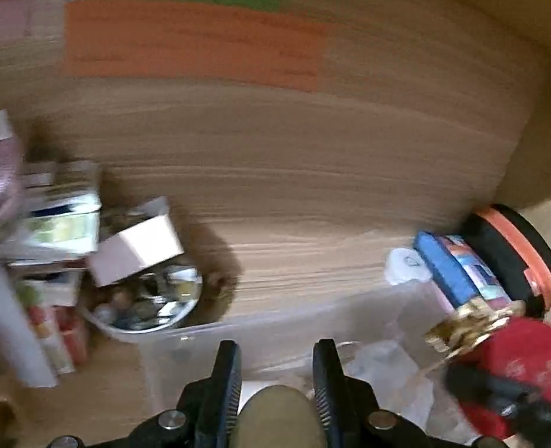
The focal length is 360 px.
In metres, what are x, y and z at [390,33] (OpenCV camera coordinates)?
(0.101, -0.173, 0.281)

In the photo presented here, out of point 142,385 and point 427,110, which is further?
point 427,110

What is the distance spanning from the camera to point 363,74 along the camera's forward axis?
0.30m

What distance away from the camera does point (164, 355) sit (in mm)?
218

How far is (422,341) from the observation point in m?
0.32

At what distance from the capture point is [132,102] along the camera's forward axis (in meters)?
0.26

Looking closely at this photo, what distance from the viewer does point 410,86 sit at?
1.049ft

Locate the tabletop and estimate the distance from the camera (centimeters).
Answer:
(397, 209), 41.3 centimeters

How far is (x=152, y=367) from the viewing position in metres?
0.21

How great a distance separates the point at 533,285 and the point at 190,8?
42.8 cm

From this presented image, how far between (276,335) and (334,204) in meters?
0.15

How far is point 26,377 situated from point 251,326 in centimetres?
19.9

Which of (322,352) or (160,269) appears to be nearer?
(322,352)

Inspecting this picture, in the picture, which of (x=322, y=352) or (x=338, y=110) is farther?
(x=338, y=110)

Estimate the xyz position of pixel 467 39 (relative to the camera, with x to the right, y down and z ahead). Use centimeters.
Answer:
(19.4, -19.5, 29.9)

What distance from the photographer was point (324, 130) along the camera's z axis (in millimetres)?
324

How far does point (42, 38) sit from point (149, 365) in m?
0.24

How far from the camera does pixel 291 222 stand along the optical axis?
1.233 feet
